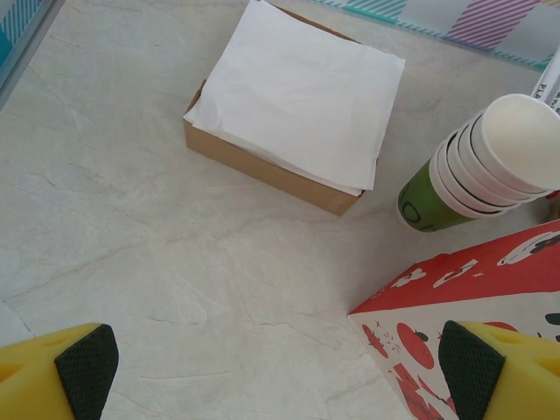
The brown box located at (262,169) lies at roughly 38.1 centimetres from the camera.
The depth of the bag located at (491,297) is 17.7 centimetres.
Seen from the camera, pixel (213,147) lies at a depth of 38.3 centimetres.
